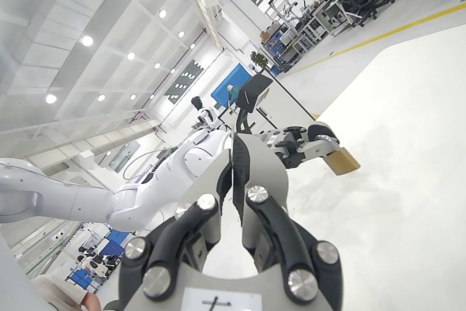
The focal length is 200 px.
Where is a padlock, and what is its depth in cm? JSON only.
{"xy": [342, 162], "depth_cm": 28.8}
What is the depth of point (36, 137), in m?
3.759
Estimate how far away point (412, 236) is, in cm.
18.1
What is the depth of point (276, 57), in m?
5.353
